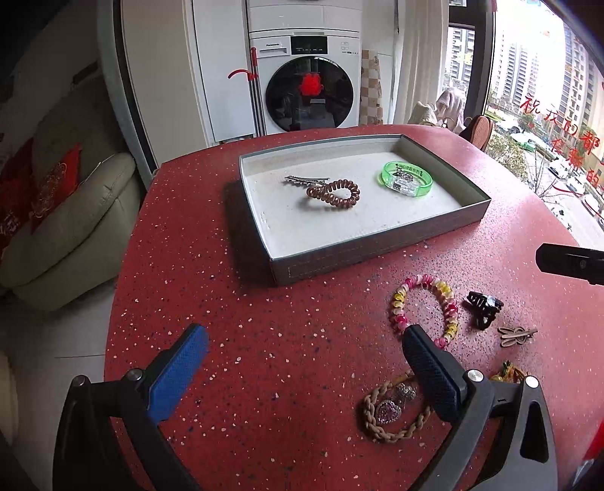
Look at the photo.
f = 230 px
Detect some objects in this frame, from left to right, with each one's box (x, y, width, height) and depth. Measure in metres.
shallow rectangular box: [240, 134, 250, 151]; 0.238 m
silver hair clip: [285, 176, 45, 10]; 0.298 m
brown spiral hair tie: [307, 179, 53, 29]; 0.259 m
brown braided hair tie: [363, 371, 70, 72]; 0.130 m
green tape roll: [381, 161, 52, 36]; 0.293 m
colorful beaded bracelet: [391, 274, 68, 75]; 0.183 m
black hair claw clip: [467, 291, 37, 39]; 0.155 m

